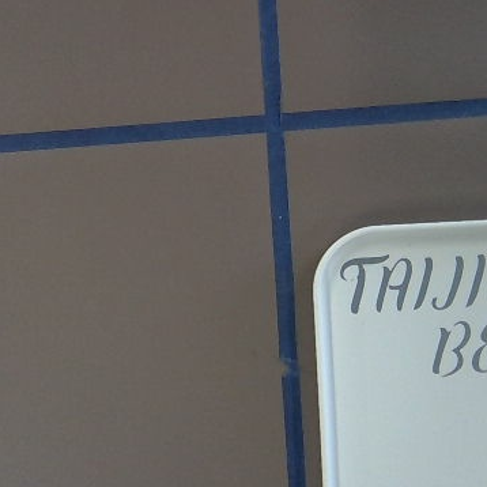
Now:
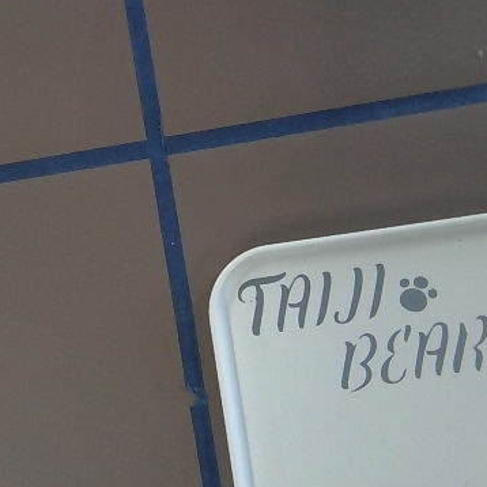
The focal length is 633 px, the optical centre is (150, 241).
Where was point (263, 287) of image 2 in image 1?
[365, 267]
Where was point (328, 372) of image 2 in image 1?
[421, 355]
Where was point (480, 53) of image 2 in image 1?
out of view
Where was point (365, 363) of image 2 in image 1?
[457, 350]
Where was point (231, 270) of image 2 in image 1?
[338, 248]
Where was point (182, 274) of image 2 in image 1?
[287, 247]
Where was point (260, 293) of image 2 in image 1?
[362, 272]
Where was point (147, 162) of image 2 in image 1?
[263, 136]
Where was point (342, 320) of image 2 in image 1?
[439, 306]
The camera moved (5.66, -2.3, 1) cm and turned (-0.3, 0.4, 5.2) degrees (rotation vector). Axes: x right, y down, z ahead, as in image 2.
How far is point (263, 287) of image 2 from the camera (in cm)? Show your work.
In image 1: (365, 267)
Lens distortion: small
Without the rotation = (365, 267) rotated by (0.3, -0.4, -5.2) degrees = (361, 244)
Shift in x = 361 − 263 = 98 px
Pixels from centre = 361 − 150 = 211 px
Depth = (focal length × move right − pixels from centre × move ahead) / shift = (633 × 5.66 − 211 × 1) / 98 = (3582.78 − 211) / 98 = 3371.78 / 98 = 34.4 cm
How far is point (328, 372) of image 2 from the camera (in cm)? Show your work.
In image 1: (421, 355)
Lens distortion: small
Without the rotation = (421, 355) rotated by (0.3, -0.4, -5.2) degrees = (425, 327)
Shift in x = 425 − 328 = 97 px
Pixels from centre = 425 − 150 = 275 px
Depth = (focal length × move right − pixels from centre × move ahead) / shift = (633 × 5.66 − 275 × 1) / 97 = (3582.78 − 275) / 97 = 3307.78 / 97 = 34.1 cm
